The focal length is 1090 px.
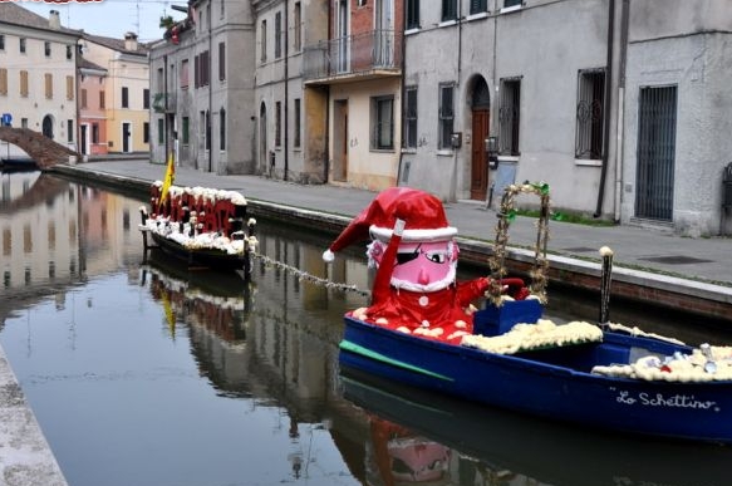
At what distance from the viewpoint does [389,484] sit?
7.61 m

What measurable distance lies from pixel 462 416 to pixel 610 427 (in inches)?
54.0

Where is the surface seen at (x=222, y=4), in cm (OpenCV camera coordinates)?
(-588, -979, 4491)

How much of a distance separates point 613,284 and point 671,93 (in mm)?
6271

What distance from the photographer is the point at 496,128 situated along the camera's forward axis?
24547 millimetres

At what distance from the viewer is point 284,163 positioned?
38960mm

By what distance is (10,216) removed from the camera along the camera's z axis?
2901 centimetres

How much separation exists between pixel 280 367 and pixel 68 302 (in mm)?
5059

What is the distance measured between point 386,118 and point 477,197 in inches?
247

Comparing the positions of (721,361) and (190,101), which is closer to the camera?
(721,361)

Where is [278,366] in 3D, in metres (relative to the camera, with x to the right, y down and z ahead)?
(-0.91, 1.27, 11.23)

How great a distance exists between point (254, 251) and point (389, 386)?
25.4ft

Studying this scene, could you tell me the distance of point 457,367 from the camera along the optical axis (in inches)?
359

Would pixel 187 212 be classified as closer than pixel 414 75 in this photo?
Yes

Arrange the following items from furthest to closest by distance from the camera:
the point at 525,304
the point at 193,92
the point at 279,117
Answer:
the point at 193,92 > the point at 279,117 > the point at 525,304

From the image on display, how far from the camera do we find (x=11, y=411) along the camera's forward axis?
288 inches

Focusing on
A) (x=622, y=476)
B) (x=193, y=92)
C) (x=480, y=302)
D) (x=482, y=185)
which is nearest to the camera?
(x=622, y=476)

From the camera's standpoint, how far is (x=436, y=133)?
27522 millimetres

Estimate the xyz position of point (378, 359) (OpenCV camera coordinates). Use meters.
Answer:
(0.12, 1.08, 10.07)

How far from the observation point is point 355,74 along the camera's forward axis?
3129 cm

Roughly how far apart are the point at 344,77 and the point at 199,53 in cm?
2066

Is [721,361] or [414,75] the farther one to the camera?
[414,75]

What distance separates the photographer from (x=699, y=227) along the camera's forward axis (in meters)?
18.4
